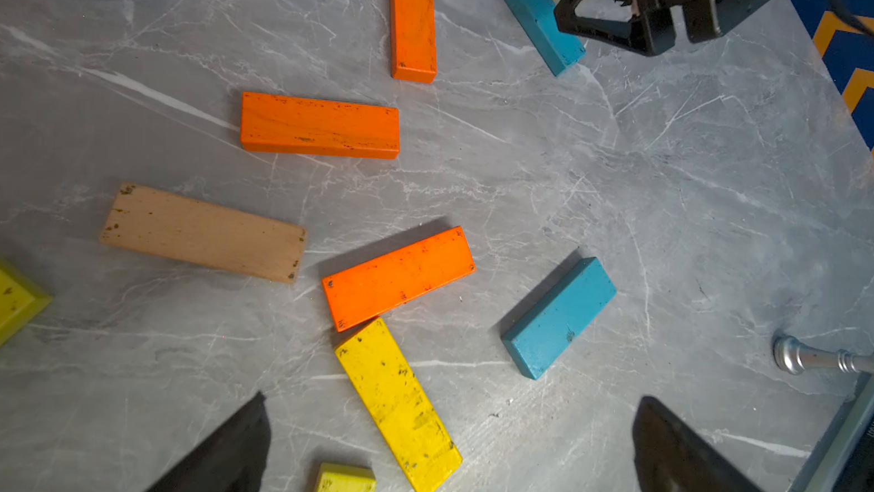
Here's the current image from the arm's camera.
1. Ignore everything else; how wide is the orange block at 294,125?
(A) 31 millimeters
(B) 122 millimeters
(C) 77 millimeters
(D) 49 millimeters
A
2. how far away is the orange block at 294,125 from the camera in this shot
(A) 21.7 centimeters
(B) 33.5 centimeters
A
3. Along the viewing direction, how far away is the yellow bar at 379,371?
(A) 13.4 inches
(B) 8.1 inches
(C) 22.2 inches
B
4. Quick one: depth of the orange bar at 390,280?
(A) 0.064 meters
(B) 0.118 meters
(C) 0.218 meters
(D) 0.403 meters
C
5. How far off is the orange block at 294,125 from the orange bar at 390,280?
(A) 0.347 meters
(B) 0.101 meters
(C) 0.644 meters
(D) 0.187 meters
B
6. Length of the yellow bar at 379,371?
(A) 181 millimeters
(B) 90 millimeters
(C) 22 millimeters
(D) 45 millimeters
B
